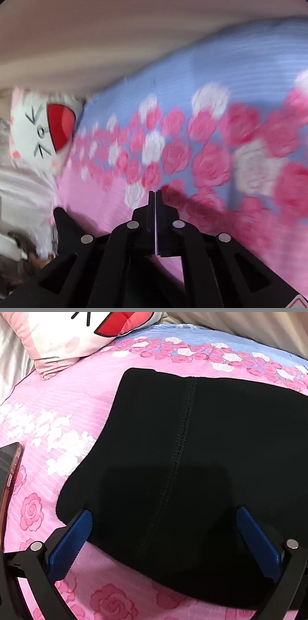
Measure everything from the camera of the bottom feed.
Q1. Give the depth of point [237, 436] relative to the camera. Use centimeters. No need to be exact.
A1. 14 centimeters.

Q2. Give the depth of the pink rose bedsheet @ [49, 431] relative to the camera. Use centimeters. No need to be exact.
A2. 19 centimeters.

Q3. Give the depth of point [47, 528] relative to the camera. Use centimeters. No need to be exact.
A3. 13 centimeters.

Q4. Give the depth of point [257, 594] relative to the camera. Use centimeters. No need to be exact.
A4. 8 centimeters.

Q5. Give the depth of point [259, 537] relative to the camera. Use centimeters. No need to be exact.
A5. 7 centimeters.

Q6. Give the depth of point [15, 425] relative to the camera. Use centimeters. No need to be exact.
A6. 22 centimeters.

